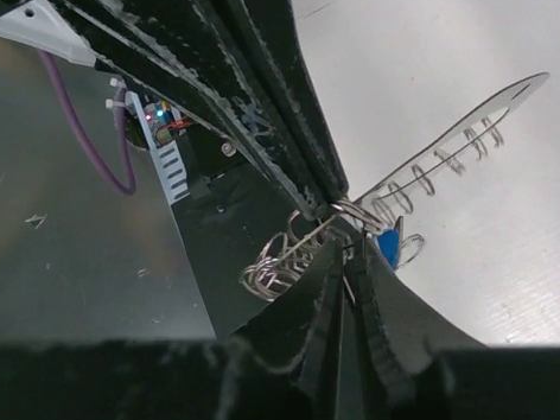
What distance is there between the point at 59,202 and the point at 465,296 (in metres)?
0.416

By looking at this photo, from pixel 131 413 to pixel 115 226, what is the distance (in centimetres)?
52.5

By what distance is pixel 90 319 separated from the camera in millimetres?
537

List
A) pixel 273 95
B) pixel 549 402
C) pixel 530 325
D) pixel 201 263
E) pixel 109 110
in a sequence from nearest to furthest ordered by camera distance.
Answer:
pixel 549 402 < pixel 273 95 < pixel 530 325 < pixel 201 263 < pixel 109 110

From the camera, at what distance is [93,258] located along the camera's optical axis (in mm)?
542

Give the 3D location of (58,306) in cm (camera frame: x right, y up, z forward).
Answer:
(-21.9, -9.6, 55.3)

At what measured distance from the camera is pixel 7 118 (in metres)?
0.602

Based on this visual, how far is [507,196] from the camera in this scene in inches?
15.48

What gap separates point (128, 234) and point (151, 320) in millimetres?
87

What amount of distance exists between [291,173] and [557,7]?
0.385 m

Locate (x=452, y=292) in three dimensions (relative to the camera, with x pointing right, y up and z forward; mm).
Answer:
(141, -67, 405)

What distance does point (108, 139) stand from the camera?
54.7 centimetres

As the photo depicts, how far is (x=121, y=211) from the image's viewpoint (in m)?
0.534

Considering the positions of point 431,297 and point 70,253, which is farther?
point 70,253

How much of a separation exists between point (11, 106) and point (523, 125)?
536mm

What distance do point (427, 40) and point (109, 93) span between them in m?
0.328

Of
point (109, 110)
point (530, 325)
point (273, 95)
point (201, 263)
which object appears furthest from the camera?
point (109, 110)

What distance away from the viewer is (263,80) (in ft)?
0.358

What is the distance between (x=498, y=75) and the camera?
0.402 metres

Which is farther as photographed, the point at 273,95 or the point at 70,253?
the point at 70,253

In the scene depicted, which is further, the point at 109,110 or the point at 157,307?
the point at 109,110

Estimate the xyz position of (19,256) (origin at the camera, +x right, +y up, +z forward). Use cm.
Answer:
(-26.8, -4.8, 57.8)

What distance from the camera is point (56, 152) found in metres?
0.572
